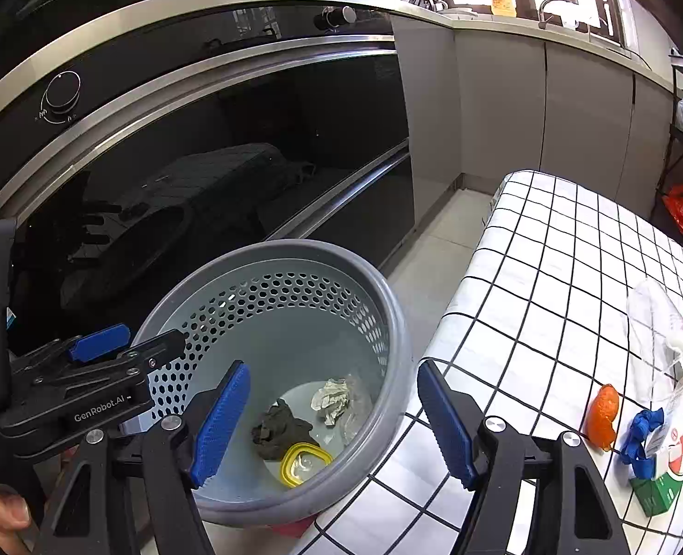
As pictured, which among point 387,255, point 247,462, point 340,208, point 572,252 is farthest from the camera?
point 387,255

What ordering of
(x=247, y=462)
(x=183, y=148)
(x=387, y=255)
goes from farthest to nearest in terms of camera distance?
(x=387, y=255) > (x=247, y=462) > (x=183, y=148)

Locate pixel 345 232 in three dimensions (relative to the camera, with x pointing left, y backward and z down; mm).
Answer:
(-9, -622, -99)

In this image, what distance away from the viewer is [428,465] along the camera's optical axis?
14.1 centimetres

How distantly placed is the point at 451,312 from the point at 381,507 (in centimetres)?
16.1

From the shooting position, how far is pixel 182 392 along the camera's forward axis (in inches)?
10.75

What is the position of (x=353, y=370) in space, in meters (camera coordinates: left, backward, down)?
(-0.016, -0.359, 0.121)

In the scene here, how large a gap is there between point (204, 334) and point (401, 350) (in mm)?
248

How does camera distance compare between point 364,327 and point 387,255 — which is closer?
point 364,327

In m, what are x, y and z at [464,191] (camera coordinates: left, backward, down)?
(-0.562, -1.180, -0.400)

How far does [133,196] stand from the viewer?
261 mm

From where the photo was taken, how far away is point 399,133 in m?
0.659

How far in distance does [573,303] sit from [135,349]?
0.346m

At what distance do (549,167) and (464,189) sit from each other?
430 millimetres

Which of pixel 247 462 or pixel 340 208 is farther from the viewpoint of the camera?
pixel 340 208

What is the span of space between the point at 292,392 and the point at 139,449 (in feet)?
1.347

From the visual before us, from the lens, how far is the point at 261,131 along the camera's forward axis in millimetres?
370

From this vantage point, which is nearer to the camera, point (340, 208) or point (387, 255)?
point (340, 208)

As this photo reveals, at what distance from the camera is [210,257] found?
0.383 m

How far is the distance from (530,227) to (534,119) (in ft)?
2.913

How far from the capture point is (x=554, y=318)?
0.197 meters

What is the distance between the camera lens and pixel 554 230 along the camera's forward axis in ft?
0.905

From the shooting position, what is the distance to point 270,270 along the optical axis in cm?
31.5
